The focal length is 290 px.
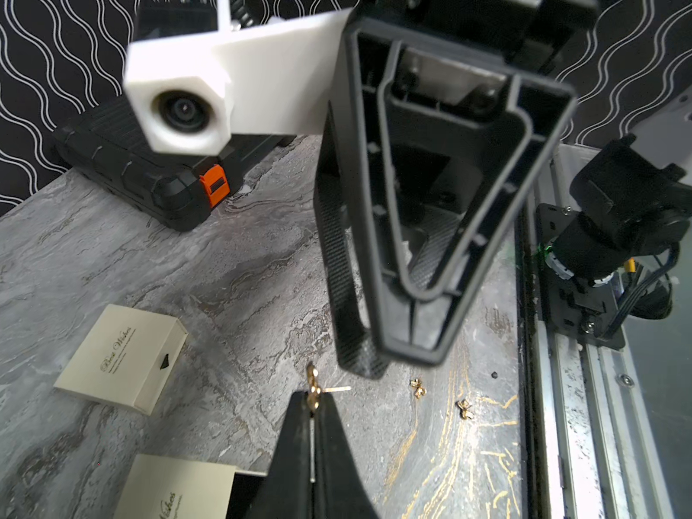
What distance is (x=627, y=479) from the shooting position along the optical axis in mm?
279

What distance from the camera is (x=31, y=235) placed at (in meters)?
0.359

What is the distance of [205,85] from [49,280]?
409 mm

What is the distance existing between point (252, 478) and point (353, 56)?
0.267m

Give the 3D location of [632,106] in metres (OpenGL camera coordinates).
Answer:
(0.473, 0.240, -0.526)

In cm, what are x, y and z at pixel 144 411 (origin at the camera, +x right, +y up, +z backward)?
(-18.4, -12.9, -25.2)

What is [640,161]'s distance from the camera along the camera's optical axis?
0.278 m

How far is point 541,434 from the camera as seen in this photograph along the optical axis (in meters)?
0.294

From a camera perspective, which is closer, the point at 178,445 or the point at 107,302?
the point at 178,445

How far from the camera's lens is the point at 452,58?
78mm

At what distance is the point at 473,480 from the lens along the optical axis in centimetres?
26.6

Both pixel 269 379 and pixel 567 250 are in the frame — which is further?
pixel 567 250

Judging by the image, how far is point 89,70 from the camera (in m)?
0.452

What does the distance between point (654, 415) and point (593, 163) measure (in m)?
0.229

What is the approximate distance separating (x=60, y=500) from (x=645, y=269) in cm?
62.9

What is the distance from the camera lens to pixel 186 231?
0.382 meters

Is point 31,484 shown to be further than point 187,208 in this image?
No
